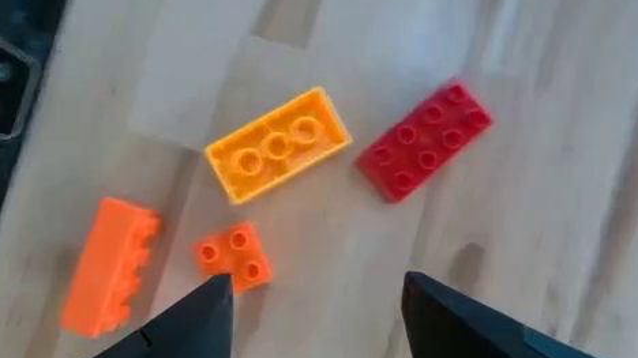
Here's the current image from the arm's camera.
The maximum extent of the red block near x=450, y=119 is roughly 0.064 m.
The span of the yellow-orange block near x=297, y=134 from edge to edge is 0.032 m.
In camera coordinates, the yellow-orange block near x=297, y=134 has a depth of 0.218 m.
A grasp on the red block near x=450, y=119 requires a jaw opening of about 0.029 m.
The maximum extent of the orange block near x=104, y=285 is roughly 0.064 m.
